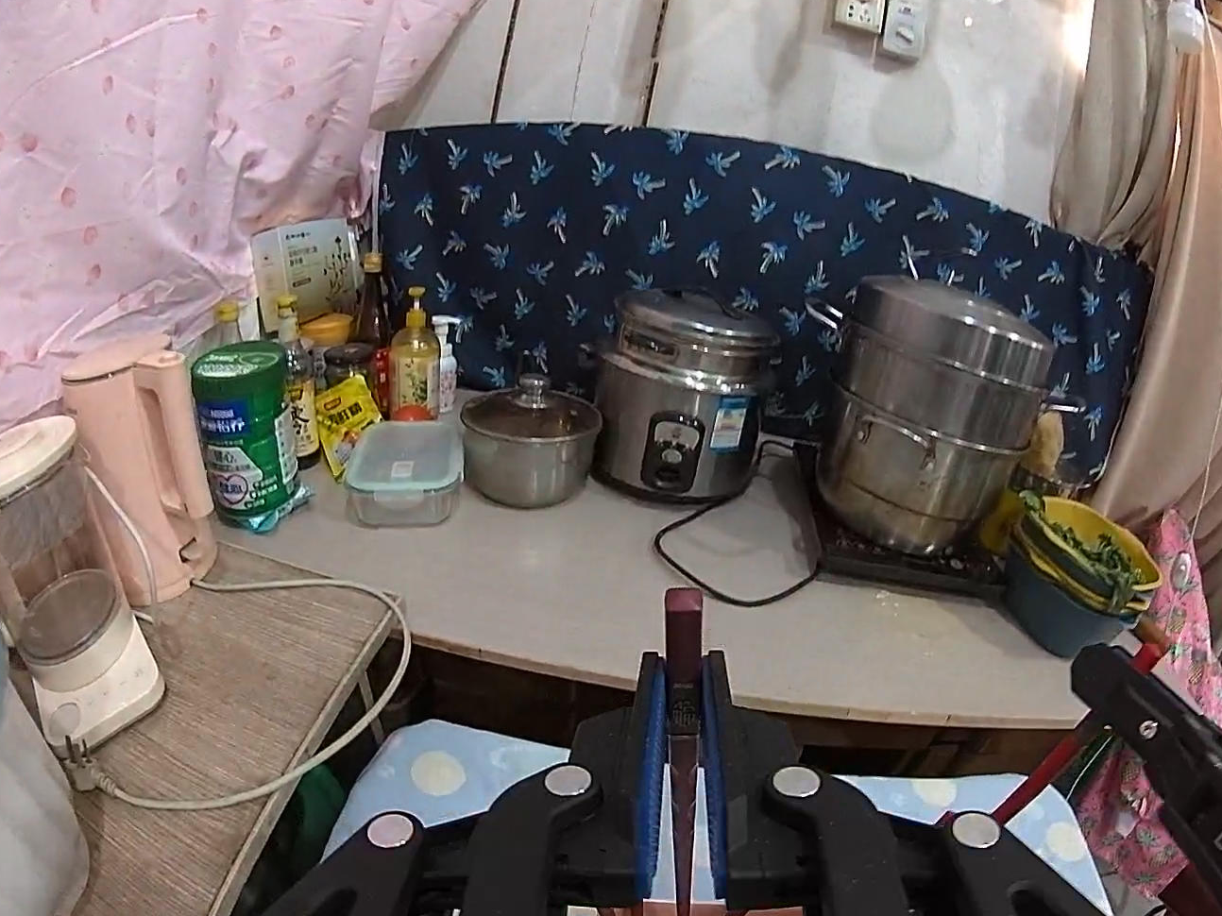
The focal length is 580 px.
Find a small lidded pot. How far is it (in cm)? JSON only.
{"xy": [531, 443], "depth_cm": 68.8}
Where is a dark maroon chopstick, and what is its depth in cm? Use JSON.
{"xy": [684, 660], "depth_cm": 11.1}
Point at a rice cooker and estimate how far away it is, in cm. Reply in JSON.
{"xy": [682, 405], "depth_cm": 71.7}
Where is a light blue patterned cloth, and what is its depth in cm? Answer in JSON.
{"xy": [436, 783], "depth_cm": 41.5}
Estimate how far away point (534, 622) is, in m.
0.559
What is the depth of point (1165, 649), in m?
0.658
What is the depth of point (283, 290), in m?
0.689
